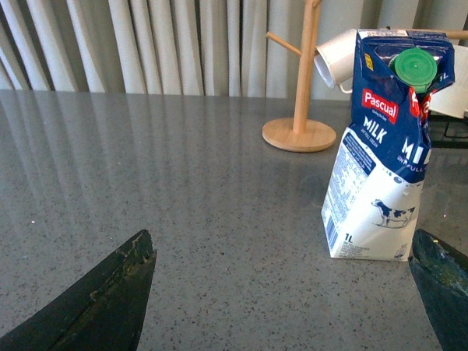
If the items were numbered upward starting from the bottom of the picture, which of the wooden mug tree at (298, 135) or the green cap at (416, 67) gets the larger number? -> the green cap
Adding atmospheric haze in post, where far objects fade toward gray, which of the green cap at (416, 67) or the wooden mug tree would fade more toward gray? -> the wooden mug tree
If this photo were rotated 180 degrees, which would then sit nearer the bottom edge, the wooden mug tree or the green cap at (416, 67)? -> the green cap
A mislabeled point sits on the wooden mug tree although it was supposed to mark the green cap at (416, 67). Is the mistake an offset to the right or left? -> left
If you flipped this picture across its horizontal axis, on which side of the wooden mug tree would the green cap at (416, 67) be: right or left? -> right
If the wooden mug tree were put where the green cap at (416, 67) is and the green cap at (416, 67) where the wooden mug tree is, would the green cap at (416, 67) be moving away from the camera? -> yes
